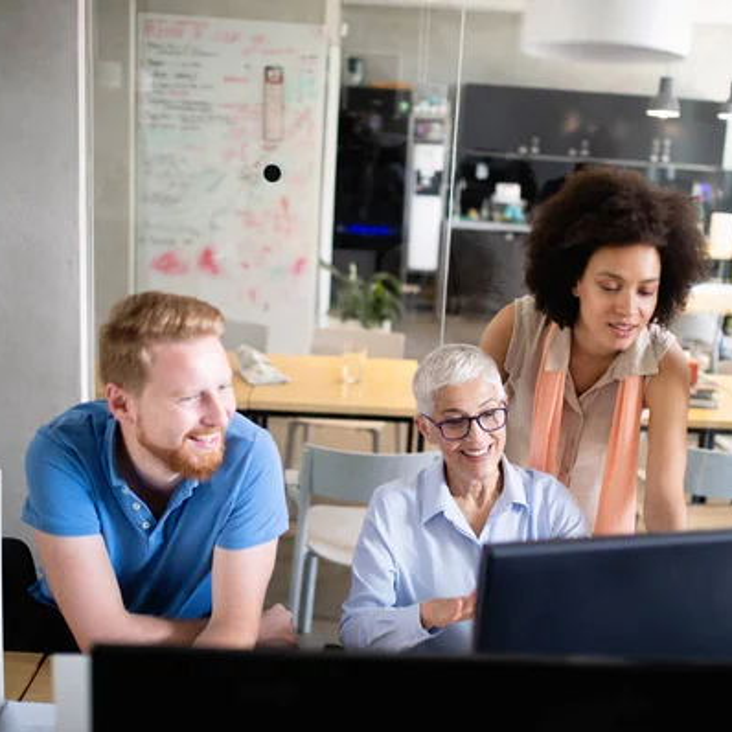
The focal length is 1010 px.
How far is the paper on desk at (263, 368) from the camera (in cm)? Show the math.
Endpoints: (239, 345), (278, 384)
Actual size ≈ 20.0 cm
Size in pixels = sqrt((278 - 239)^2 + (384 - 345)^2) = 55 px
Distance from the camera = focal length * actual size / size in pixels = 1010 * 20.0 / 55 = 367.3 cm
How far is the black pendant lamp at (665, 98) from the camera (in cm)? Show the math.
Endpoints: (663, 76), (663, 119)
Actual size ≈ 16.0 cm
Size in pixels = 119 - 76 = 43 px
Distance from the camera = focal length * actual size / size in pixels = 1010 * 16.0 / 43 = 375.8 cm
